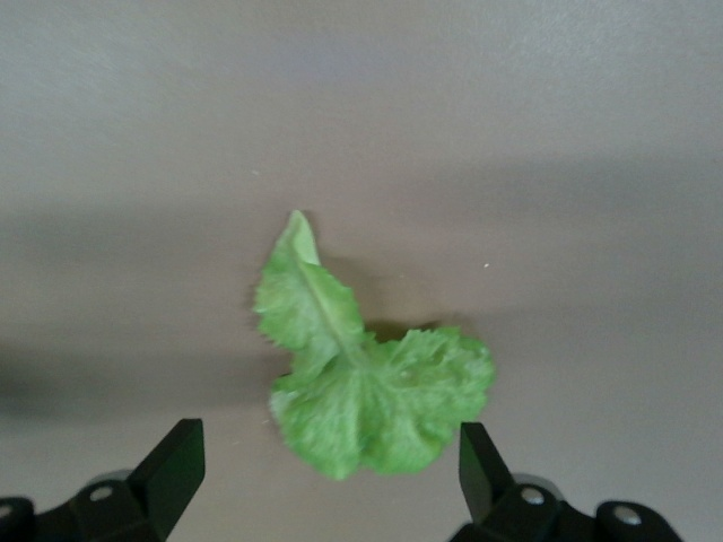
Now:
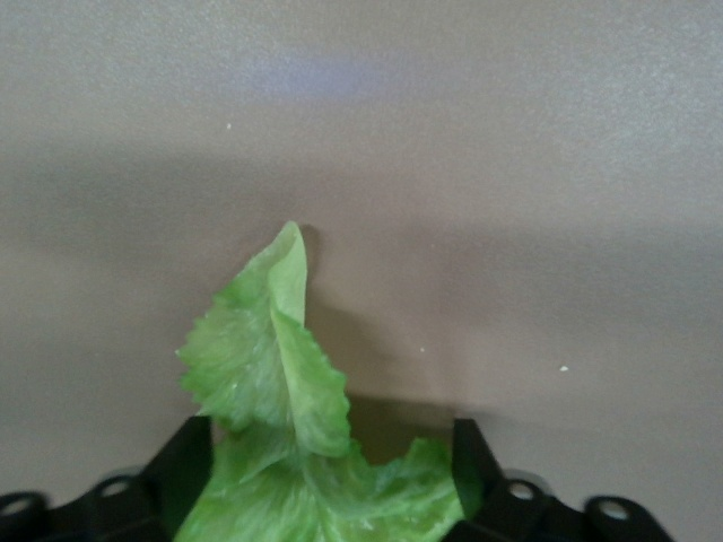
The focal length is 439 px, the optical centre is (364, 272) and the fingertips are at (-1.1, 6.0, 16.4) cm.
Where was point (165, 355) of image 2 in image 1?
[241, 317]
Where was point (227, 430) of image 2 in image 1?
[295, 349]
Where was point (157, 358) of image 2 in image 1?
[236, 320]
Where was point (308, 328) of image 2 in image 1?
[324, 267]
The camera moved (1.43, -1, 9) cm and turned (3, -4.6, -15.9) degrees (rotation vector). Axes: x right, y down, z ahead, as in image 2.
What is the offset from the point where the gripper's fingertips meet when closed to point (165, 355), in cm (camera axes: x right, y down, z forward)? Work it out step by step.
Same point in image 1: (241, 317)
Lens distortion: small
Without the rotation = (241, 317) rotated by (-3, 4.6, 15.9) degrees = (267, 309)
Disparity in x = 267 - 165 = 102 px
Pixels from centre = 267 - 364 = -97 px
Depth = (focal length · move right - pixels from centre · move ahead) / disparity = (439 · 1.43 - (-97) · 9) / 102 = (627.77 - (-873)) / 102 = 1500.77 / 102 = 14.7 cm
Right of the camera = (x - centre x) · depth / focal length = (165 - 364) · 14.7 / 439 = -6.7 cm
Down from the camera = (y - centre y) · depth / focal length = (355 - 272) · 14.7 / 439 = 2.8 cm
From the fingertips = (right, down, depth) - fingertips = (-6.7, 2.8, 14.7) - (-1.1, 6.0, 16.4) = (-5.6, -3.2, -1.7) cm
Is that point where the fingertips would close? no
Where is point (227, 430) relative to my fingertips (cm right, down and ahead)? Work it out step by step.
Same point in image 1: (295, 349)
Lens distortion: small
Without the rotation = (295, 349) rotated by (-3, 4.6, 15.9) degrees = (308, 355)
Disparity in x = 308 - 227 = 81 px
Pixels from centre = 308 - 364 = -56 px
Depth = (focal length · move right - pixels from centre · move ahead) / disparity = (439 · 1.43 - (-56) · 9) / 81 = (627.77 - (-504)) / 81 = 1131.77 / 81 = 14.0 cm
Right of the camera = (x - centre x) · depth / focal length = (227 - 364) · 14.0 / 439 = -4.4 cm
Down from the camera = (y - centre y) · depth / focal length = (430 - 272) · 14.0 / 439 = 5.0 cm
From the fingertips = (right, down, depth) - fingertips = (-4.4, 5.0, 14.0) - (-1.1, 6.0, 16.4) = (-3.3, -1.0, -2.4) cm
Is that point where the fingertips would close? maybe
